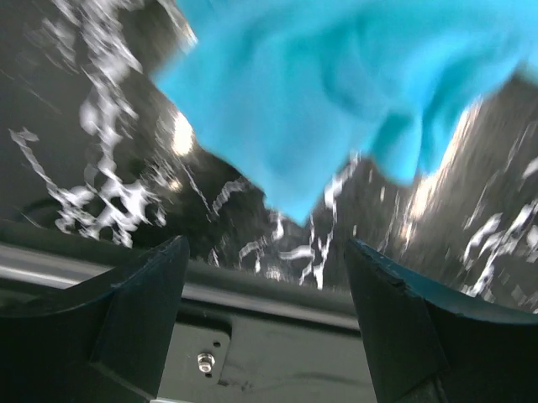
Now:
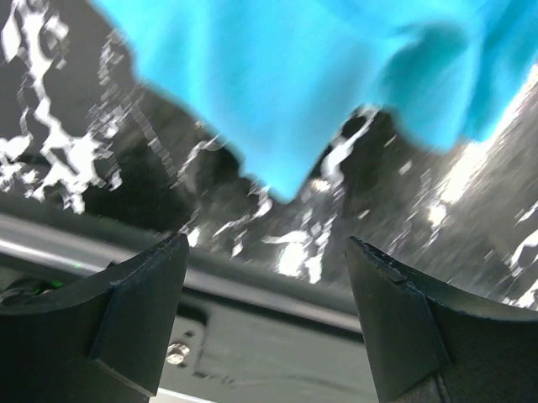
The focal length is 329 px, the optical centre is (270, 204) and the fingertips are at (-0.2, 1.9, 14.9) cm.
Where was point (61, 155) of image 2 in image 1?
[118, 203]
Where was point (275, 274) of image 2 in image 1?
[287, 284]
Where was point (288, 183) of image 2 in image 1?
[300, 208]
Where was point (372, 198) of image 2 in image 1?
[360, 219]
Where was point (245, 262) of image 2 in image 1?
[263, 276]
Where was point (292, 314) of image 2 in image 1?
[301, 319]
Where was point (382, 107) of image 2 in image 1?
[364, 154]
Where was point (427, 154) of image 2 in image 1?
[396, 185]
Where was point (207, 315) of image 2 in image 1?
[231, 326]
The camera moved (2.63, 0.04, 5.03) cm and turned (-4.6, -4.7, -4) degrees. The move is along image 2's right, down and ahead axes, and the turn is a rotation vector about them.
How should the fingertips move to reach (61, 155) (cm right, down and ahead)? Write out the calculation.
Match in image 1: (118, 203)
Lens distortion: small
With the camera's turn undone = (118, 203) rotated by (4.6, 4.7, 4) degrees = (150, 168)
Disparity in x = 150 - 61 = 89 px
Pixels from centre = 150 - 270 = -120 px
Depth = (focal length * move right - pixels from centre * move ahead) / disparity = (329 * 2.63 - (-120) * 5.03) / 89 = (865.27 - (-603.6)) / 89 = 1468.87 / 89 = 16.5 cm
Right of the camera = (x - centre x) * depth / focal length = (61 - 270) * 16.5 / 329 = -10.5 cm
Down from the camera = (y - centre y) * depth / focal length = (155 - 204) * 16.5 / 329 = -2.5 cm
From the fingertips = (right, down, depth) - fingertips = (-10.5, -2.5, 16.5) - (-0.2, 1.9, 14.9) = (-10.3, -4.4, 1.6) cm
Would closing now pinch that exact spot? no
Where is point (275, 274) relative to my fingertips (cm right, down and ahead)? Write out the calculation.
Match in image 1: (287, 284)
Lens distortion: small
With the camera's turn undone = (287, 284) rotated by (4.6, 4.7, 4) degrees = (309, 259)
Disparity in x = 309 - 275 = 34 px
Pixels from centre = 309 - 270 = 39 px
Depth = (focal length * move right - pixels from centre * move ahead) / disparity = (329 * 2.63 - 39 * 5.03) / 34 = (865.27 - 196.17) / 34 = 669.1 / 34 = 19.7 cm
Right of the camera = (x - centre x) * depth / focal length = (275 - 270) * 19.7 / 329 = 0.3 cm
Down from the camera = (y - centre y) * depth / focal length = (274 - 204) * 19.7 / 329 = 4.2 cm
From the fingertips = (right, down, depth) - fingertips = (0.3, 4.2, 19.7) - (-0.2, 1.9, 14.9) = (0.5, 2.3, 4.8) cm
Would closing now pinch that exact spot? no
